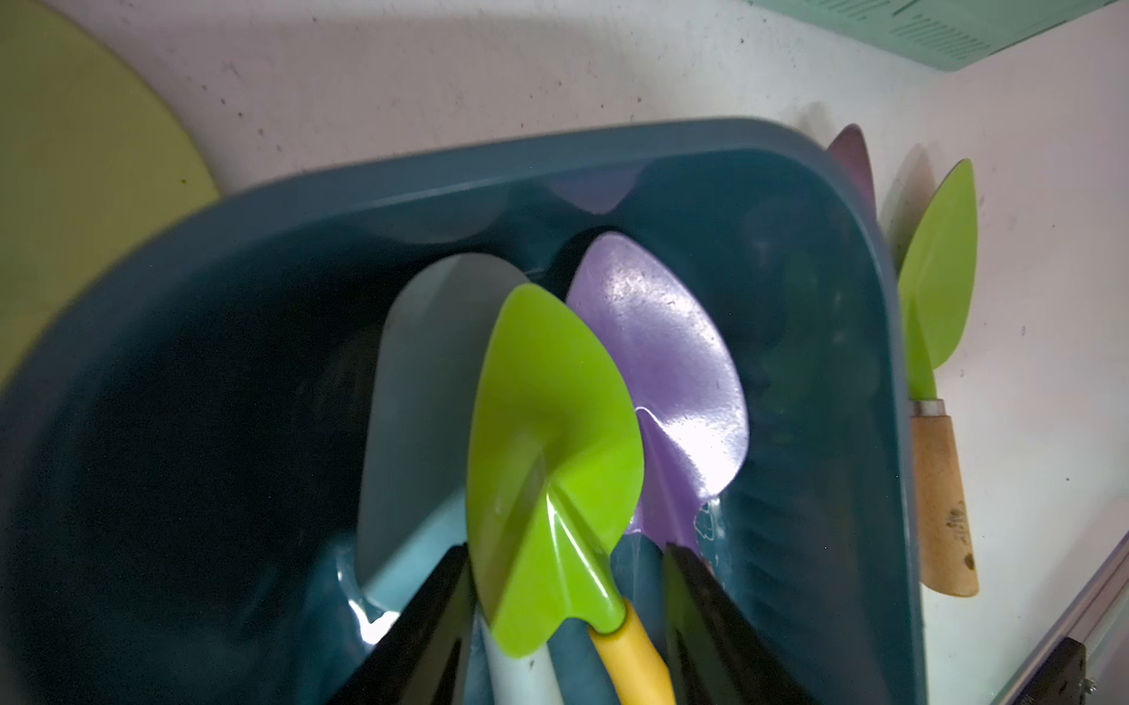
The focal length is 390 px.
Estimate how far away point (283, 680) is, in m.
0.089
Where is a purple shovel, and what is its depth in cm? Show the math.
Position in the image: (656, 331)
Edges: (626, 237), (697, 513)
Size in pixels = √((697 - 626)² + (513 - 237)²) = 285 px
True size ≈ 10.0 cm
Depth = focal length · true size / size in pixels = 390 · 10.0 / 285 = 13.7 cm
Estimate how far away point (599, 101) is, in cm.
13.3
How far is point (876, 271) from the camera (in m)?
0.099
